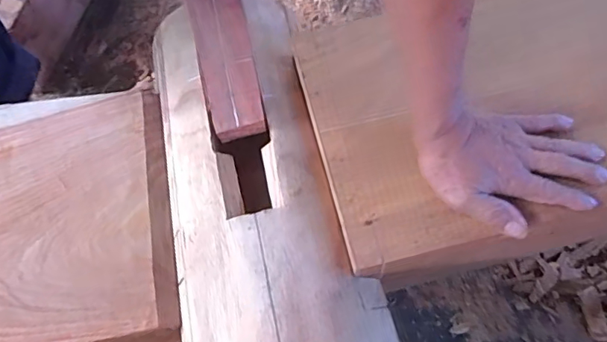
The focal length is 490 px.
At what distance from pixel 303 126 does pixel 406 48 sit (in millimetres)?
172

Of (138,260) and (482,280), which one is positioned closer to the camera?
(138,260)

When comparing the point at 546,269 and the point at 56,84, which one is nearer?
the point at 546,269

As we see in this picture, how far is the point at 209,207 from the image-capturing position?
1.506 feet

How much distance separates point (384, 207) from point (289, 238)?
8.9 centimetres

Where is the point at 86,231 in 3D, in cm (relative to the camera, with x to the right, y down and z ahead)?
(-20.2, 5.7, 47.9)

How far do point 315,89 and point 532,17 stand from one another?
0.252m

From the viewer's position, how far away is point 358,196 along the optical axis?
0.445 meters

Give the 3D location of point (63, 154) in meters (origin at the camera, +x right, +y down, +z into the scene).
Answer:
(-0.240, -0.016, 0.517)

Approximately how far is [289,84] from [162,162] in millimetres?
157

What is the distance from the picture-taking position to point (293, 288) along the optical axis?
0.413 metres

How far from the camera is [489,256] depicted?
51.5 cm

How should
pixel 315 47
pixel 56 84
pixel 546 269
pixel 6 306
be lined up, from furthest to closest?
pixel 56 84, pixel 546 269, pixel 315 47, pixel 6 306

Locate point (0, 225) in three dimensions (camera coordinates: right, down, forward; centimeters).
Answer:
(-27.9, 5.1, 47.8)

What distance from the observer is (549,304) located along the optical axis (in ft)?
2.336

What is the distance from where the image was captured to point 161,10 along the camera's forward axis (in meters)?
1.001

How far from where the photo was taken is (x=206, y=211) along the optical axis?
1.506 ft

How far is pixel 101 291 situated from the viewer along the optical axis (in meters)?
0.459

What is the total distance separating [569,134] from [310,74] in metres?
0.256

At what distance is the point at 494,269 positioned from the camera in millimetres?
734

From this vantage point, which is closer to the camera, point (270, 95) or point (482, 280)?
point (270, 95)

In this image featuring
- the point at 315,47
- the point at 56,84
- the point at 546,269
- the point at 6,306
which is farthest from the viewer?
the point at 56,84

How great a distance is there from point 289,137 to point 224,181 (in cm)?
7.7
